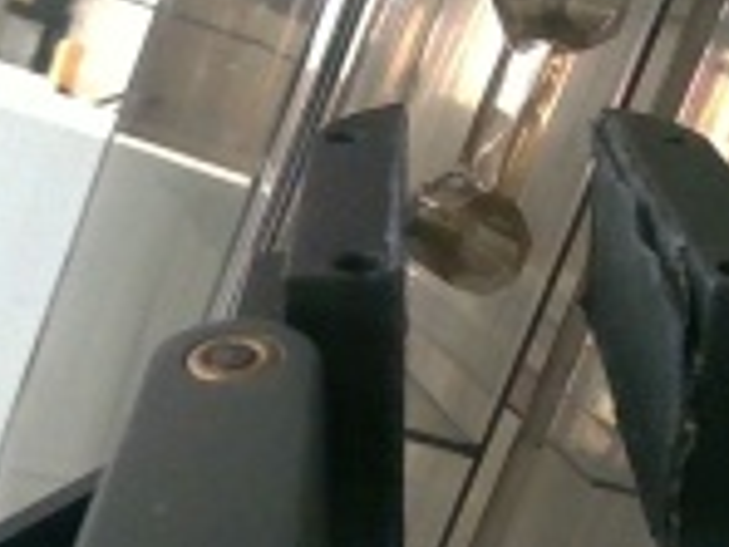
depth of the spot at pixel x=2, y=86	56.0 in.
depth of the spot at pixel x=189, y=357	3.1 in.
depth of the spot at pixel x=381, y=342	3.3 in.
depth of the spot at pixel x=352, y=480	3.4 in.
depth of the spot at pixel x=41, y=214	55.3 in.
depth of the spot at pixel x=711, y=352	3.2 in.
